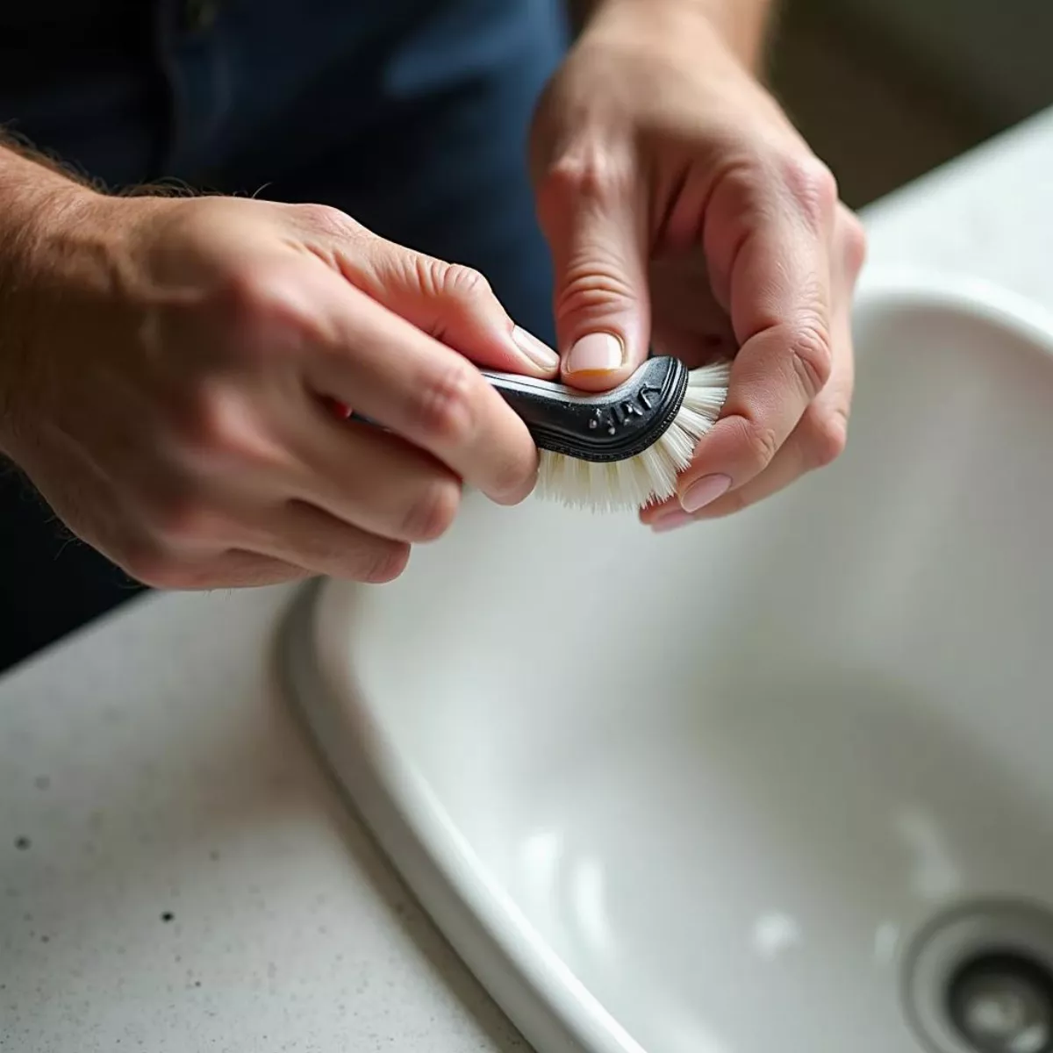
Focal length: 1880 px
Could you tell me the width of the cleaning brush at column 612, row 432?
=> 3.3 cm
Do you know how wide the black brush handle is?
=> 1.9 cm
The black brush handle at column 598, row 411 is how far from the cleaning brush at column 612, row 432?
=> 0.7 cm
